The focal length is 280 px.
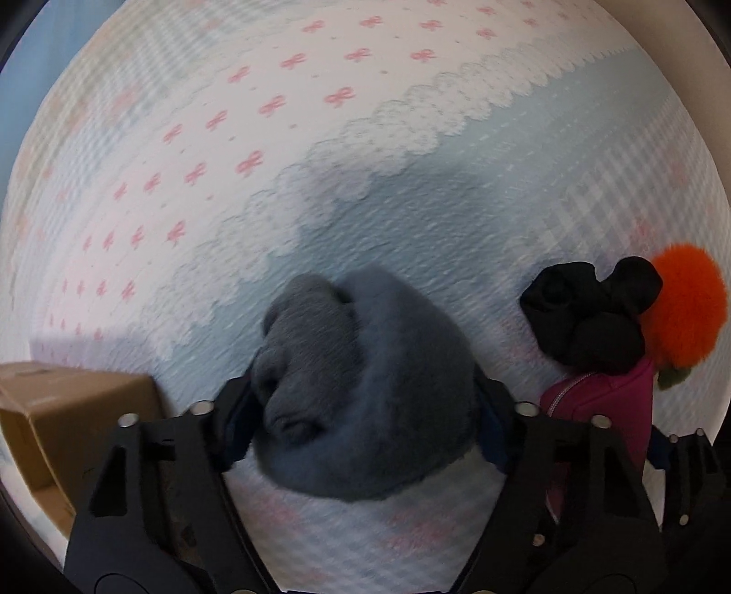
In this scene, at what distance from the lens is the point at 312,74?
0.119m

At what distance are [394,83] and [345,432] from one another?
0.484ft

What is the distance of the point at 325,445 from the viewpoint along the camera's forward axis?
0.209 feet

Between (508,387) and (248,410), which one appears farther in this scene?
(508,387)

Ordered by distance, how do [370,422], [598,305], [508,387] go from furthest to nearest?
[508,387] → [598,305] → [370,422]

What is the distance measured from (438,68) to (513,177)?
72mm

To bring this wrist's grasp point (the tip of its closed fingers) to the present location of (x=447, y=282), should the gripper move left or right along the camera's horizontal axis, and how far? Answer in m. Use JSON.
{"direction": "right", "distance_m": 0.033}

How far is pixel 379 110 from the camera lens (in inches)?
4.53

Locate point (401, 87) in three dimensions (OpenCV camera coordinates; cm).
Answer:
(1.8, -9.8, 11.4)

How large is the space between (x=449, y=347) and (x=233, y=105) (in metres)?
0.161

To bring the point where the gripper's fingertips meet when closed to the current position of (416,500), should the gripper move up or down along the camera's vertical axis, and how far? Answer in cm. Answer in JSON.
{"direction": "down", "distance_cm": 7.2}

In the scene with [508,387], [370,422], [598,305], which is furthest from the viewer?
[508,387]

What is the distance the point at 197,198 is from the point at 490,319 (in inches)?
5.96

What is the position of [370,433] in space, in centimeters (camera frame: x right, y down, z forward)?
(0.1, 3.7, 6.2)

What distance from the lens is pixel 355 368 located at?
0.232ft

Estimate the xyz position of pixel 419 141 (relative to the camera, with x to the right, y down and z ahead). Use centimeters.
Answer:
(2.4, -6.3, 11.3)

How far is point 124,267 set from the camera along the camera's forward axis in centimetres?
12.7

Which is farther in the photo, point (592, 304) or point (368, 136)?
point (368, 136)

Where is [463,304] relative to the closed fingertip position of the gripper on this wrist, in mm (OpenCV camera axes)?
(40, -26, -21)

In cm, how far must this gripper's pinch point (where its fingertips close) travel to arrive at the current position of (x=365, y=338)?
5.9

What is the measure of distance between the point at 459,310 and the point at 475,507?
108 mm

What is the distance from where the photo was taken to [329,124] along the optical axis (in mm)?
117

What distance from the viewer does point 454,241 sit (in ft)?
0.363

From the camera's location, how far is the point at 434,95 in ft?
0.371

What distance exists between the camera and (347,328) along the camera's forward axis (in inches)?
3.02

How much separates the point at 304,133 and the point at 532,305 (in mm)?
125

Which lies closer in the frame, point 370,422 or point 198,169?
point 370,422
